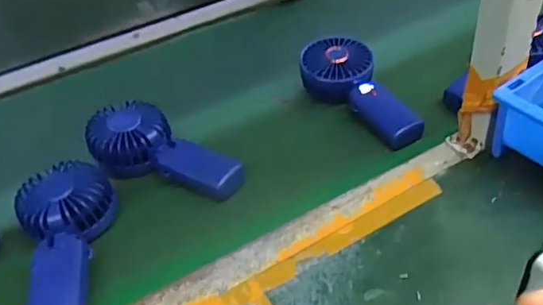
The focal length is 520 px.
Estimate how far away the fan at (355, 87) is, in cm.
59.5
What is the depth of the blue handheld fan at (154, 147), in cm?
55.2
